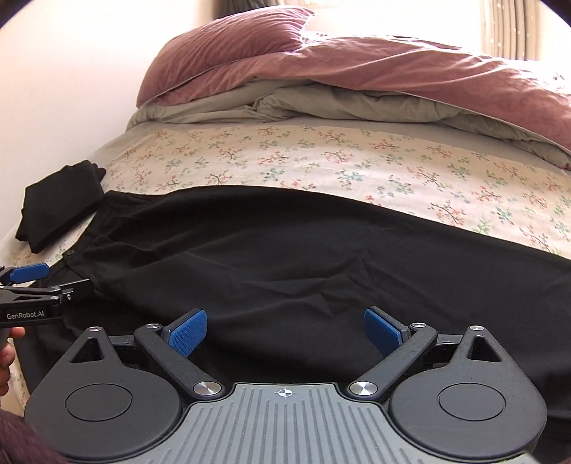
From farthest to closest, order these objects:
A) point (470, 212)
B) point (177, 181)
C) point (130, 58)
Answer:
point (130, 58), point (177, 181), point (470, 212)

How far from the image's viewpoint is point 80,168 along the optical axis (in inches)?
21.42

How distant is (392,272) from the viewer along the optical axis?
0.851 feet

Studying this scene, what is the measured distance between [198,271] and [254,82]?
1.810ft

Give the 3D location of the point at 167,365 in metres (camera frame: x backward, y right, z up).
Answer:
(-0.063, -0.033, -0.032)

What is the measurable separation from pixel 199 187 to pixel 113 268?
17.6 cm

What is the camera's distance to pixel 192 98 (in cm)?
71.3

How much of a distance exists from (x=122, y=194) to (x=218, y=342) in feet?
1.243

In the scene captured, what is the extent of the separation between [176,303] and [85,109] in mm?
1599

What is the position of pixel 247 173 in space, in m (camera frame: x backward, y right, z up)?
(-0.444, -0.070, 0.127)

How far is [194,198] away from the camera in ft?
1.186

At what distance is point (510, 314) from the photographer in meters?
0.197

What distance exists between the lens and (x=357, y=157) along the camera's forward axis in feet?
1.404

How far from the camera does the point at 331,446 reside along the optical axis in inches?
1.51

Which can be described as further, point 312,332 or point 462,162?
point 462,162

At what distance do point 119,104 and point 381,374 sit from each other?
6.187ft

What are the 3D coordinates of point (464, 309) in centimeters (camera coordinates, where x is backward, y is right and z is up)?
(-21.4, 17.2, -6.1)

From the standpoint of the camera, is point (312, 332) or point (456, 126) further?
point (456, 126)

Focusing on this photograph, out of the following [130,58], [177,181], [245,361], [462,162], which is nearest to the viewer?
[245,361]

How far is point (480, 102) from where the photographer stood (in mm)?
397

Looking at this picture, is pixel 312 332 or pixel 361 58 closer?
pixel 312 332

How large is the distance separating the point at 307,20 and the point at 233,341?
93.9 cm

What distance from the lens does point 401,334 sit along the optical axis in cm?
9.2
